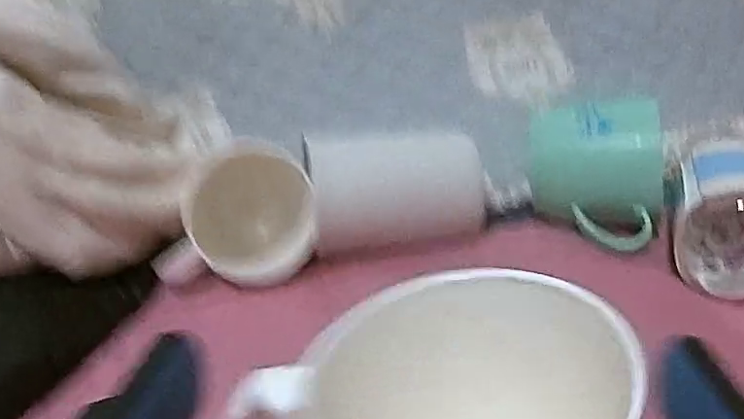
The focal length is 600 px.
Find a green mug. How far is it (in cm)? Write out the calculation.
Position in the image: (598, 157)
Edges: (528, 174), (663, 174)
Size in pixels = 663 - 528 = 135 px
Actual size ≈ 8.9 cm
Distance from the camera = focal length * actual size / size in pixels = 600 * 8.9 / 135 = 39.6 cm
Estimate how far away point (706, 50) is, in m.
0.515
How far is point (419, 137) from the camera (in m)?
0.391
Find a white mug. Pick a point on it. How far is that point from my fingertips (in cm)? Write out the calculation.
Where the fingertips would meet: pixel (424, 330), depth ≈ 13.1 cm
White mug: pixel (382, 188), depth ≈ 36.4 cm
Ahead = object depth - fingertip depth = 36.4 - 13.1 = 23.3 cm
Right of the fingertips ≈ -2.6 cm
Down from the fingertips ≈ -2.6 cm
Straight-line distance = sqrt(ahead^2 + right^2 + down^2) = sqrt(23.3^2 + (-2.6)^2 + (-2.6)^2) = 23.6 cm
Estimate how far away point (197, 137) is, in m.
0.482
